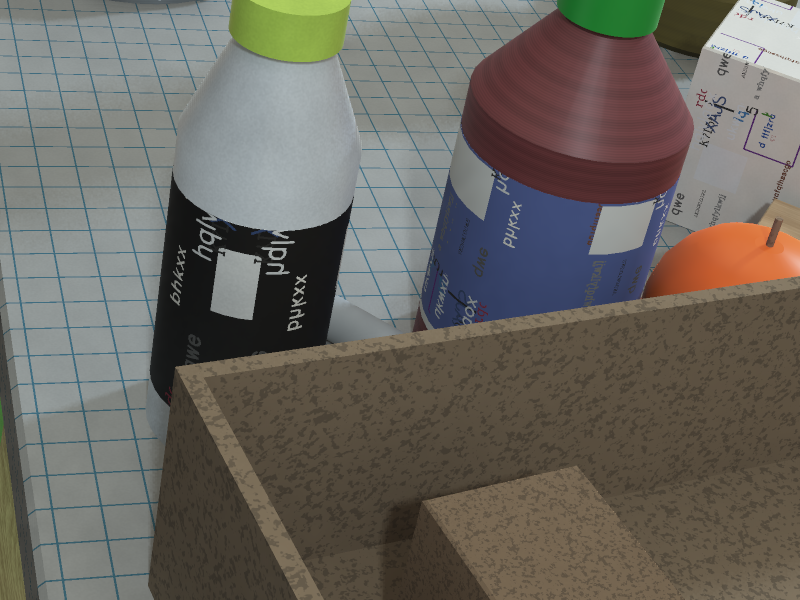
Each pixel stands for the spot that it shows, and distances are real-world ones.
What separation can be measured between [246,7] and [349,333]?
0.14 meters

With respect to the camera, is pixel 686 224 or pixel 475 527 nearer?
pixel 475 527

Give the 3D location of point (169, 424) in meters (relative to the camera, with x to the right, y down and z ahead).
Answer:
(-0.057, 0.031, 0.402)

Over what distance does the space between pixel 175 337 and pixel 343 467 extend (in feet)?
0.21

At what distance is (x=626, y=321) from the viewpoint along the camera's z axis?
0.45 metres

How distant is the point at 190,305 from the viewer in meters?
0.45

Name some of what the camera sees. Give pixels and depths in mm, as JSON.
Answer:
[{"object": "bottle", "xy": [257, 195], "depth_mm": 422}]

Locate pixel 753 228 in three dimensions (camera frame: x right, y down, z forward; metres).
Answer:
(0.113, -0.023, 0.525)

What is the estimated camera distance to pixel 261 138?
1.370 ft

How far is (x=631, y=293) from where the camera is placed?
505 mm

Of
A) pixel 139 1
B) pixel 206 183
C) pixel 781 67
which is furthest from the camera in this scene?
pixel 139 1

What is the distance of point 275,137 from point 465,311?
112mm

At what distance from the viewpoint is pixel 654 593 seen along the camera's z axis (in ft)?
1.26

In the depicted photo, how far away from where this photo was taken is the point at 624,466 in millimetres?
487

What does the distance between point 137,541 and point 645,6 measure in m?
0.20

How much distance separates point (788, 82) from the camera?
58.7cm

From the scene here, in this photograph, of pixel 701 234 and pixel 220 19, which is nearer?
pixel 701 234

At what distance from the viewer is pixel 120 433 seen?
48.2cm
